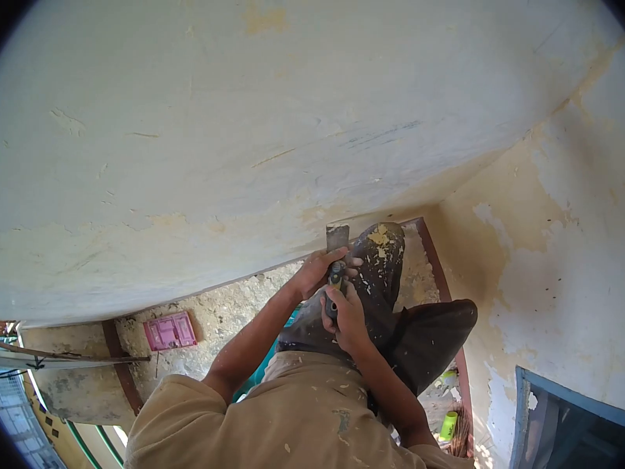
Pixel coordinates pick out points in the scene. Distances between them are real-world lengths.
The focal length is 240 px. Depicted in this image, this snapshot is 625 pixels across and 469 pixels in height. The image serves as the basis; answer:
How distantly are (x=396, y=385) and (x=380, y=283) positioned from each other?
0.233 meters

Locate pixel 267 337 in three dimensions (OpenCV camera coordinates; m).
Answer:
(-0.078, 0.177, 0.381)

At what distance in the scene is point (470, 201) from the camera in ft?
1.720

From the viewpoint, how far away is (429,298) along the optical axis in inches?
36.07

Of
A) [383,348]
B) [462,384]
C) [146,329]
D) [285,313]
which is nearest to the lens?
[285,313]

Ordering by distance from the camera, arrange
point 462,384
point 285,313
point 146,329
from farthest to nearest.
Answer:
1. point 146,329
2. point 462,384
3. point 285,313

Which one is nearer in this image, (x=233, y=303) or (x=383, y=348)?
(x=383, y=348)

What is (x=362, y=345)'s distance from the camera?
34.0 centimetres

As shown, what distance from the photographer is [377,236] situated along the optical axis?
561 millimetres

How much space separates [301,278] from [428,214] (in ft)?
2.050

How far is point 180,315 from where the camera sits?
3.203ft

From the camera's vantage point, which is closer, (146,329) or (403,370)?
(403,370)

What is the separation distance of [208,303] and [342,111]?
3.471ft

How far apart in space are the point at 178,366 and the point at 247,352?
95.4cm

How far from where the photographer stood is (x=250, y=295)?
996mm

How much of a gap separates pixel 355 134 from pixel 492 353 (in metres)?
0.788

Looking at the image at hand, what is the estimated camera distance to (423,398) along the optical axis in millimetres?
833

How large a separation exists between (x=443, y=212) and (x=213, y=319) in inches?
40.49

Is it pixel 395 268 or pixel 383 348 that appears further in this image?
pixel 395 268

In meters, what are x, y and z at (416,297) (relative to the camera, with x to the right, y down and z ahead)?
(0.437, 0.267, 0.925)

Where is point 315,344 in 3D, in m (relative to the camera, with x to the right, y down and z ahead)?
(0.005, 0.221, 0.445)

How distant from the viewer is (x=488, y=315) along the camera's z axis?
0.549 metres

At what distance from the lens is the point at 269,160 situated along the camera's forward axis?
18.9 cm
